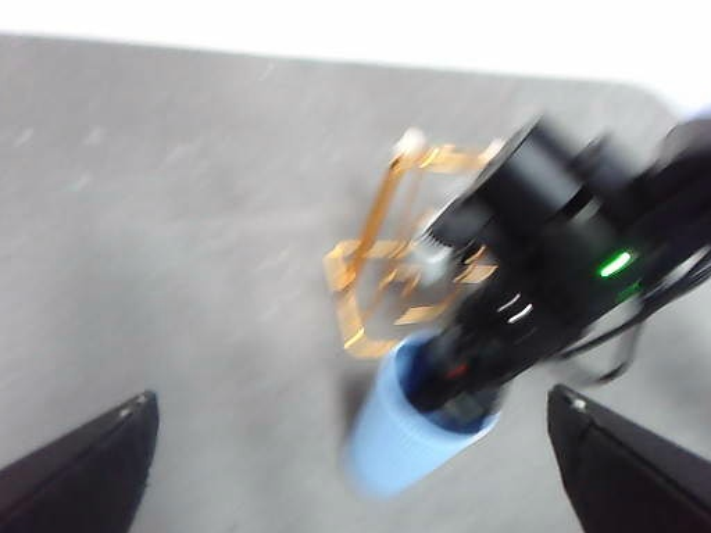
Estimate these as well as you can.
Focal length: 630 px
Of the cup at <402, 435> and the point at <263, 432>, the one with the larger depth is the point at <263, 432>.
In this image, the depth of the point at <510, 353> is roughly 34.6 centimetres.
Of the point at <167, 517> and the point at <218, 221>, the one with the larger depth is the point at <218, 221>.
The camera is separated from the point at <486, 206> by 32.7 centimetres.
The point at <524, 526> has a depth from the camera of 48.6 centimetres.
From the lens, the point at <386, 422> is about 38.7 centimetres away.
